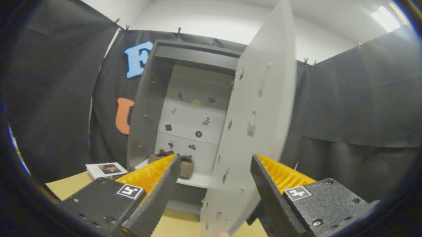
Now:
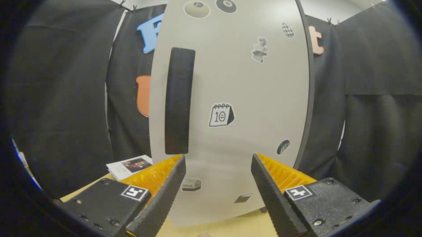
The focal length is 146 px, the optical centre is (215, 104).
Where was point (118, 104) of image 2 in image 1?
[100, 117]
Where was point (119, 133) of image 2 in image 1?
[98, 141]
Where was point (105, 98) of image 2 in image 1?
[90, 109]
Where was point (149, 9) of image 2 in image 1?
[138, 33]
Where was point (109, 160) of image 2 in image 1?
[87, 161]
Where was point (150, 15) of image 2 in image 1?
[138, 41]
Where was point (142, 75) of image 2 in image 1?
[123, 97]
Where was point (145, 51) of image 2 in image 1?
[128, 76]
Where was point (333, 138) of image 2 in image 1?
hidden
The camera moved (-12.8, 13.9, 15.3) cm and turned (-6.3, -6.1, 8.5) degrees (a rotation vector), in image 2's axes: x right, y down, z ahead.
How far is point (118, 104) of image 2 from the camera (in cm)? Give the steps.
In image 1: (100, 117)
Lens distortion: too large to triangulate
Depth ~ 83.8 cm
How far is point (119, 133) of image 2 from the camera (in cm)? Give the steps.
In image 1: (98, 141)
Lens distortion: too large to triangulate
Depth ~ 86.3 cm
